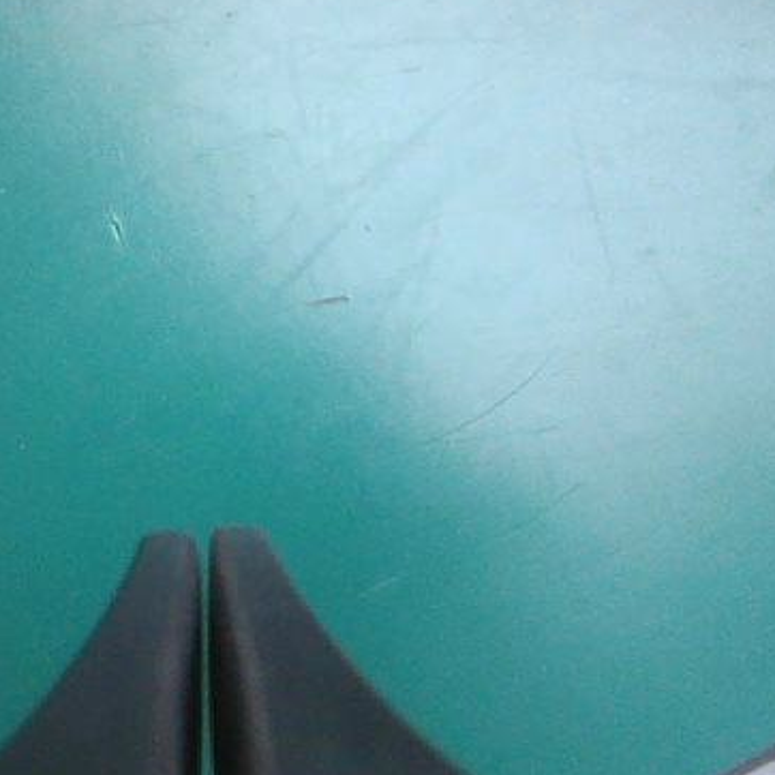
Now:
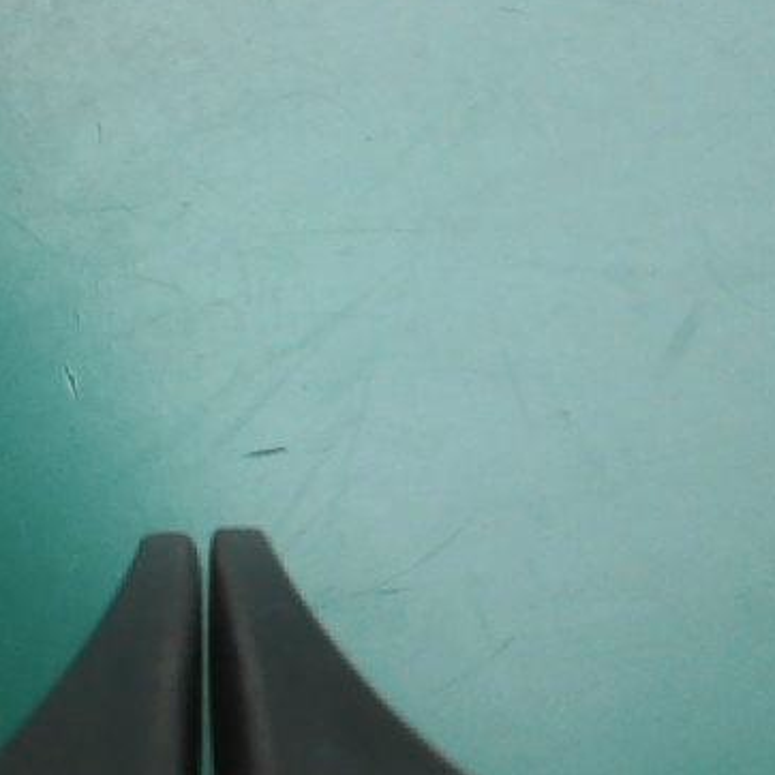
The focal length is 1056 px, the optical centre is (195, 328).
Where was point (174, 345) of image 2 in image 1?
[224, 183]
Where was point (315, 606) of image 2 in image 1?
[380, 458]
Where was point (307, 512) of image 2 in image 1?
[371, 363]
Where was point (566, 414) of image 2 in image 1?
[653, 250]
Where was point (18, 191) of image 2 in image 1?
[39, 2]
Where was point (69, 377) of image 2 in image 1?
[113, 222]
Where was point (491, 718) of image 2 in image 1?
[555, 563]
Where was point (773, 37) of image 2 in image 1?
out of view
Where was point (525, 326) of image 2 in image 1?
[614, 151]
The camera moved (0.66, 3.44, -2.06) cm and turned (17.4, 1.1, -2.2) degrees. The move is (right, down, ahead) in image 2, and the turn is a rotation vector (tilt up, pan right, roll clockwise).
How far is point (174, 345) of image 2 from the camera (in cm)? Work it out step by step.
In image 1: (224, 183)
Lens distortion: small
With the camera's turn undone = (224, 183) rotated by (-17.4, -1.1, 2.2) degrees = (203, 507)
Shift in y = 507 - 345 = 162 px
Pixels from centre = 507 - 328 = 179 px
Depth = (focal length * move down - pixels from centre * move ahead) / shift = (1056 * 3.44 - 179 * (-2.06)) / 162 = (3632.64 - (-368.74)) / 162 = 4001.38 / 162 = 24.7 cm
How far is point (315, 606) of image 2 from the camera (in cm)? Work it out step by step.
In image 1: (380, 458)
Lens distortion: small
With the camera's turn undone = (380, 458) rotated by (-17.4, -1.1, 2.2) degrees = (363, 814)
Shift in y = 814 - 606 = 208 px
Pixels from centre = 814 - 328 = 486 px
Depth = (focal length * move down - pixels from centre * move ahead) / shift = (1056 * 3.44 - 486 * (-2.06)) / 208 = (3632.64 - (-1001.16)) / 208 = 4633.8 / 208 = 22.3 cm
